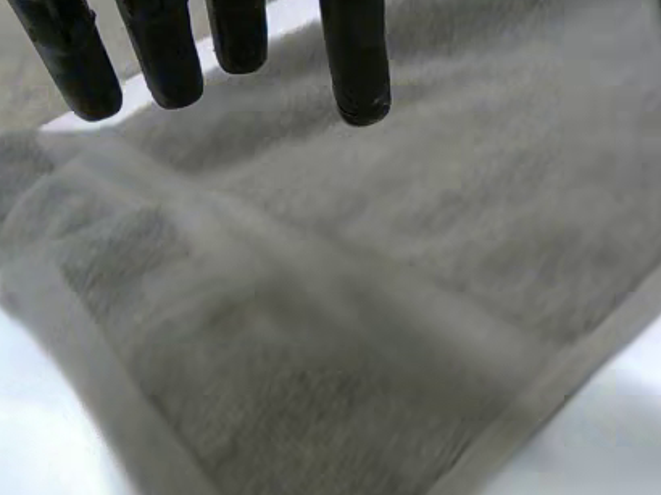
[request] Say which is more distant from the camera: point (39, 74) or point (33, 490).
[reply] point (39, 74)
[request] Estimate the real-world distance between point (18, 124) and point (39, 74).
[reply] 5.1 centimetres
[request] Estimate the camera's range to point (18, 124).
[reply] 61.3 centimetres
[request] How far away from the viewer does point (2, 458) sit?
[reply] 23.5 centimetres
